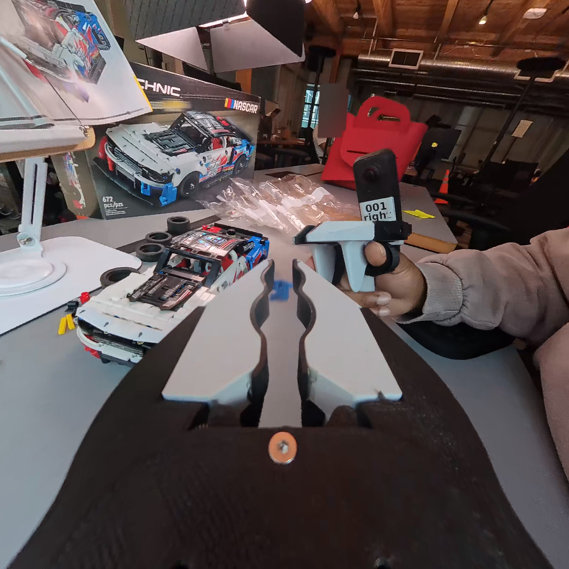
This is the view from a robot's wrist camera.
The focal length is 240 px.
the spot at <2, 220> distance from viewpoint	158.0cm
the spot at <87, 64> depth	31.9cm
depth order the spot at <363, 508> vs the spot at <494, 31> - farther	the spot at <494, 31>
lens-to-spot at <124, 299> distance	23.0cm
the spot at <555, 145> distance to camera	468.9cm
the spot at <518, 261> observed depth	30.1cm
